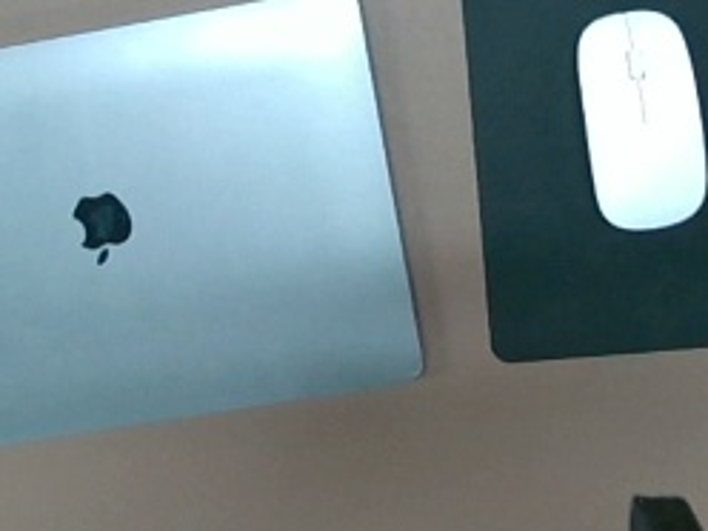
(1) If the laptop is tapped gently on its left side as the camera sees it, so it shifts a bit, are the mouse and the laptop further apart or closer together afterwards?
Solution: closer together
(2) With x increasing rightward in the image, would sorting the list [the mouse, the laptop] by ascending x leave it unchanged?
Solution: no
